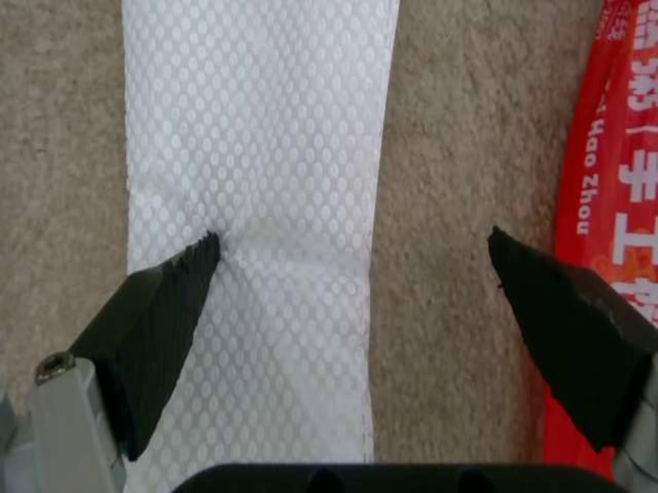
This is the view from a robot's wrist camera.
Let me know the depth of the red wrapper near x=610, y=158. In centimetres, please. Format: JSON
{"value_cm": 11.5}
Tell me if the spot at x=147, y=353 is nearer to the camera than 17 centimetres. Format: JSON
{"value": true}
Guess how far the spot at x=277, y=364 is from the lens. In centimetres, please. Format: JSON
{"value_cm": 12.0}
